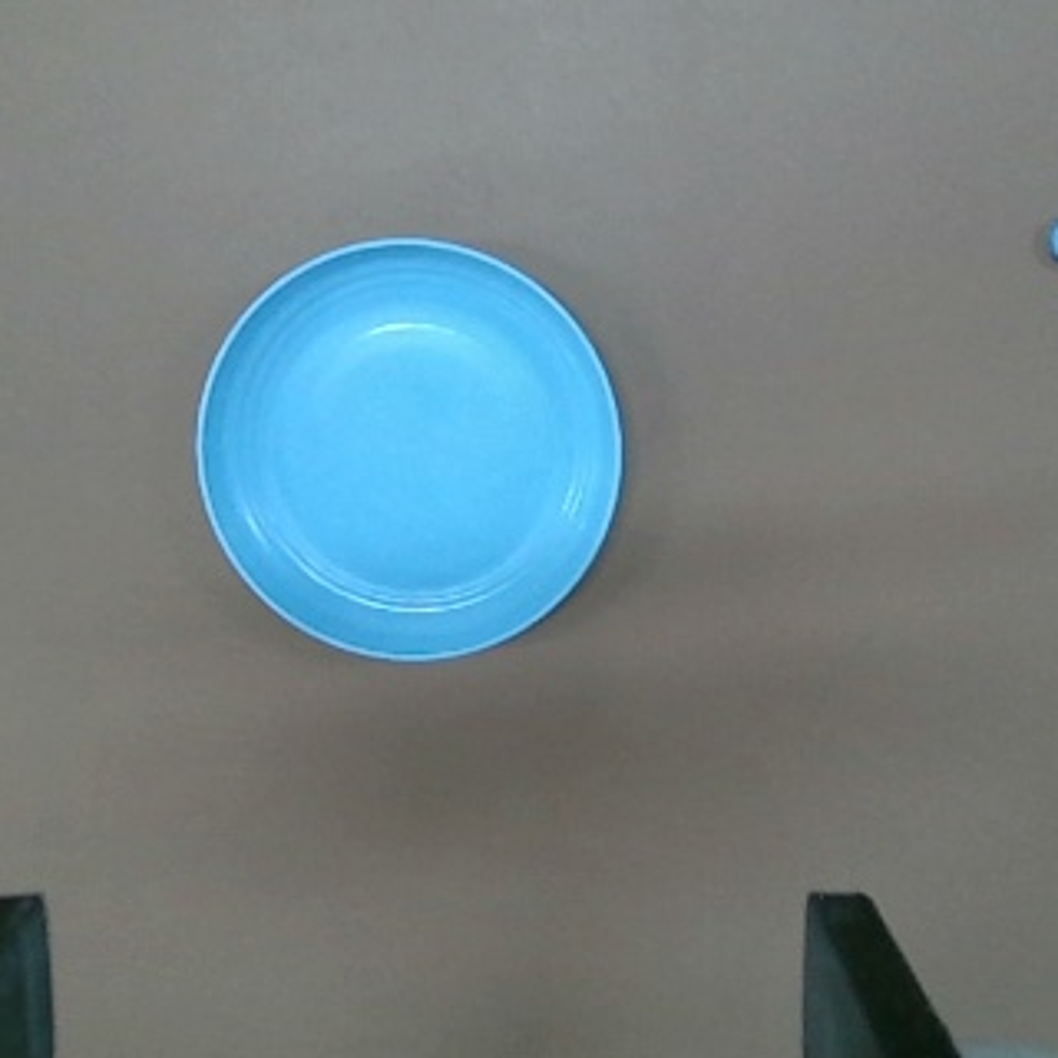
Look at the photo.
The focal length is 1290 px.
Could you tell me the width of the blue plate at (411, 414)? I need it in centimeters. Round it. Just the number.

20

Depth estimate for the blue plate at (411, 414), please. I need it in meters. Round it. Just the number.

0.61

